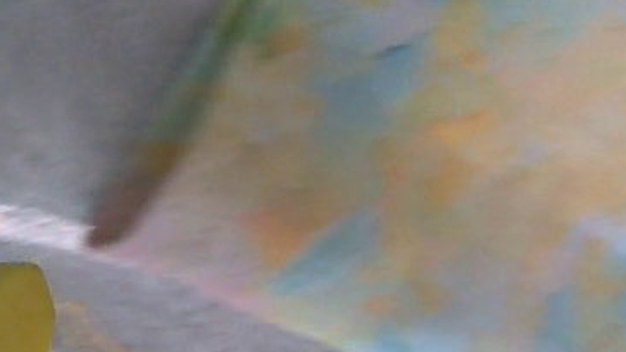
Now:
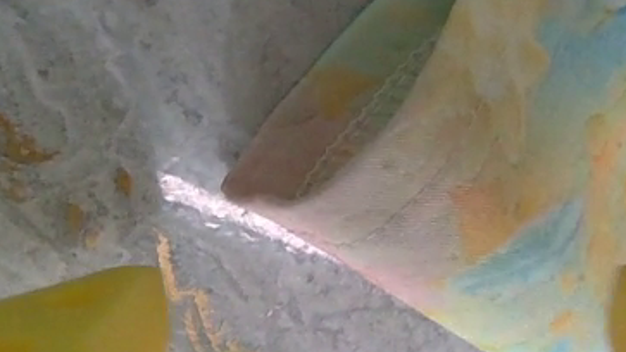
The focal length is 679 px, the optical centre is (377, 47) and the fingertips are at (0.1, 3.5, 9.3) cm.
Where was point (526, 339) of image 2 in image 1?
[354, 323]
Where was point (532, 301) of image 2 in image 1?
[344, 293]
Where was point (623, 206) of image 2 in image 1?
[425, 205]
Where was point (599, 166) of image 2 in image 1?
[392, 178]
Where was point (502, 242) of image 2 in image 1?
[299, 251]
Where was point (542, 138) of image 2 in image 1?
[325, 165]
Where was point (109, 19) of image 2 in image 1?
out of view
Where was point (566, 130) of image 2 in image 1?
[351, 155]
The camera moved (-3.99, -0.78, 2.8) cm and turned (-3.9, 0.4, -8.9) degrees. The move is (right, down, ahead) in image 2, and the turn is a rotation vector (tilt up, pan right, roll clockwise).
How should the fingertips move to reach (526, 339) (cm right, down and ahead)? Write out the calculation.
Same point in image 1: (354, 323)
Lens distortion: small
With the camera's turn undone = (354, 323) rotated by (3.9, -0.4, 8.9) degrees = (312, 264)
Parallax in x = 312 - 526 = -214 px
Pixels from centre = 312 - 377 = -65 px
Depth = (focal length * move right - pixels from centre * move ahead) / parallax = (679 * (-3.99) - (-65) * 2.8) / (-214) = (-2709.21 - (-182)) / (-214) = -2527.21 / (-214) = 11.8 cm
Right of the camera = (x - centre x) * depth / focal length = (526 - 377) * 11.8 / 679 = 2.6 cm
Down from the camera = (y - centre y) * depth / focal length = (339 - 47) * 11.8 / 679 = 5.1 cm
Offset = (right, down, depth) - fingertips = (2.6, 5.1, 11.8) - (0.1, 3.5, 9.3) = (2.5, 1.6, 2.5) cm
Would closing now pinch that exact spot? no
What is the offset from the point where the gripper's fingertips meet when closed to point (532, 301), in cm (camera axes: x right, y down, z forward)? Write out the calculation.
Same point in image 1: (344, 293)
Lens distortion: small
With the camera's turn undone = (344, 293) rotated by (3.9, -0.4, 8.9) degrees = (307, 234)
Parallax in x = 307 - 532 = -225 px
Pixels from centre = 307 - 377 = -70 px
Depth = (focal length * move right - pixels from centre * move ahead) / parallax = (679 * (-3.99) - (-70) * 2.8) / (-225) = (-2709.21 - (-196)) / (-225) = -2513.21 / (-225) = 11.2 cm
Right of the camera = (x - centre x) * depth / focal length = (532 - 377) * 11.2 / 679 = 2.6 cm
Down from the camera = (y - centre y) * depth / focal length = (301 - 47) * 11.2 / 679 = 4.2 cm
Offset = (right, down, depth) - fingertips = (2.6, 4.2, 11.2) - (0.1, 3.5, 9.3) = (2.5, 0.7, 1.9) cm
Would closing now pinch that exact spot? maybe
